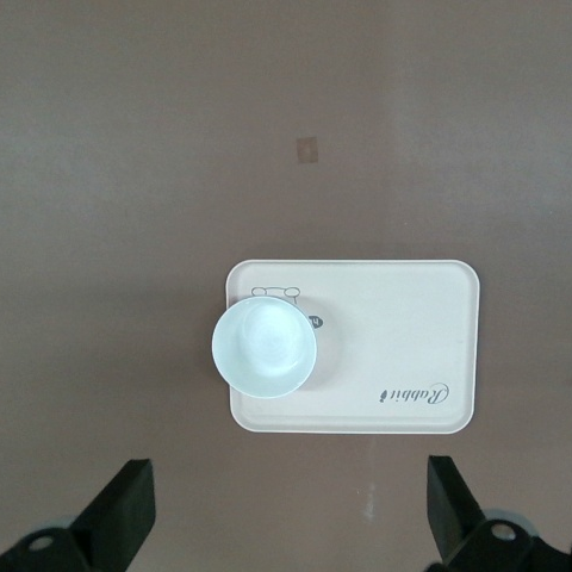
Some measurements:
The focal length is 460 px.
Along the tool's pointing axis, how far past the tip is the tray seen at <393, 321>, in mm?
405 mm
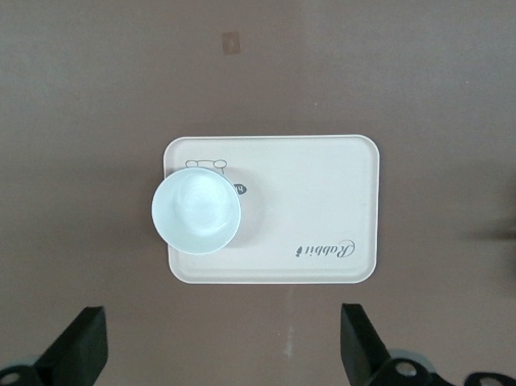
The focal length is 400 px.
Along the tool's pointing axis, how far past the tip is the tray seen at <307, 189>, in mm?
408 mm
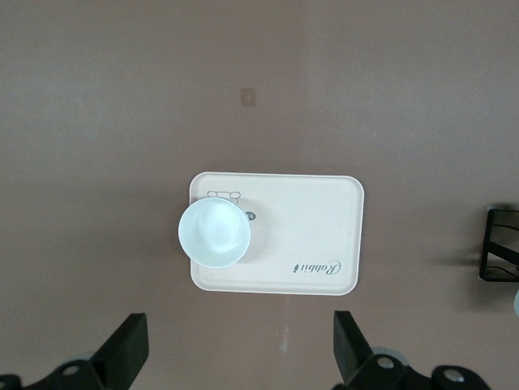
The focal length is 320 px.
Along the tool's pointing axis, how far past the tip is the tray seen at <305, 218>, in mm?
399 mm
